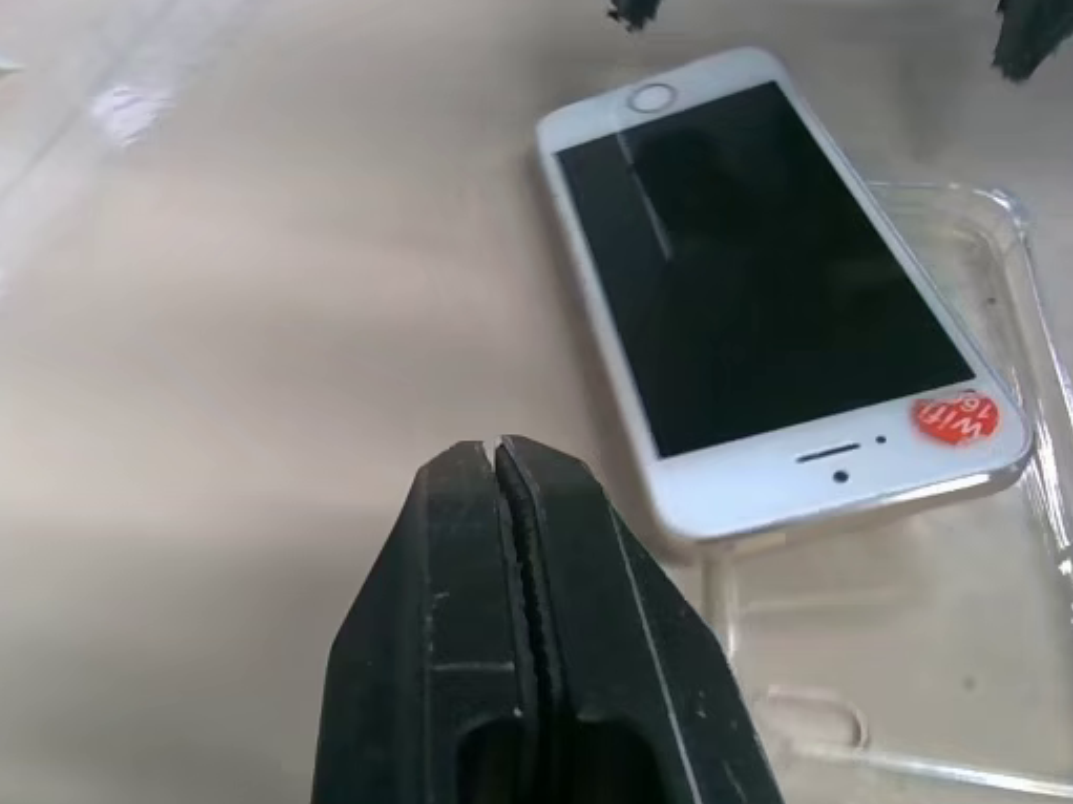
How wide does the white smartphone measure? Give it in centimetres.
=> I'd put it at 5.8 cm.
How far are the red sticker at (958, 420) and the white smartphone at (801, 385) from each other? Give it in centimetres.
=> I get 2.3 cm.
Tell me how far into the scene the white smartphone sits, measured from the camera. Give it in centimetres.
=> Depth: 13.5 cm.
